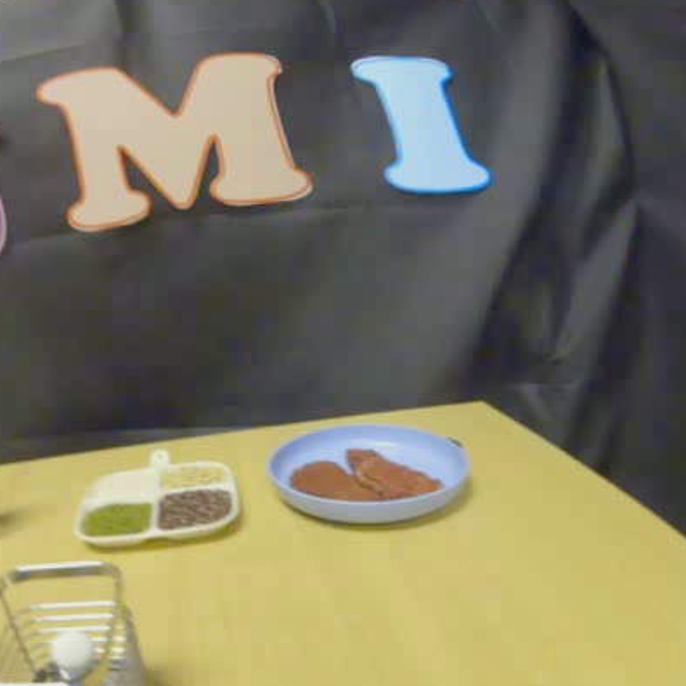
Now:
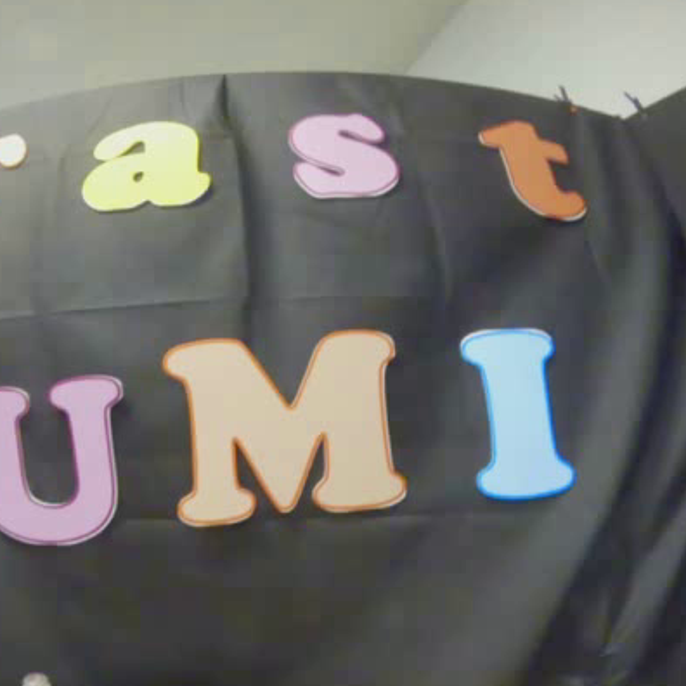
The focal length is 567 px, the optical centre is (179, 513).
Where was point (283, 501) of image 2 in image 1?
[179, 198]
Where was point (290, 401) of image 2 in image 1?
[174, 110]
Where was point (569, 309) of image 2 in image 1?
[465, 54]
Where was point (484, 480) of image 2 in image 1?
[393, 175]
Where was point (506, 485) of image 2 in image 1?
[418, 180]
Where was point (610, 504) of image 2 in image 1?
[533, 208]
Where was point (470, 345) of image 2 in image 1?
[361, 67]
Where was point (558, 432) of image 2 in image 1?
[467, 140]
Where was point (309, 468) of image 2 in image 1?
[203, 167]
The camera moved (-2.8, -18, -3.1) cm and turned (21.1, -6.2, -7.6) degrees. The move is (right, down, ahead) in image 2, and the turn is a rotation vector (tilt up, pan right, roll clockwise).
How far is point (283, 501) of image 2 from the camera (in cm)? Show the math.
In image 1: (179, 198)
Lens distortion: too large to triangulate
Depth by eye ≈ 80.6 cm
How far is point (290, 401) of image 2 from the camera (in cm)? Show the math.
In image 1: (174, 110)
Lens distortion: too large to triangulate
Depth by eye ≈ 79.7 cm
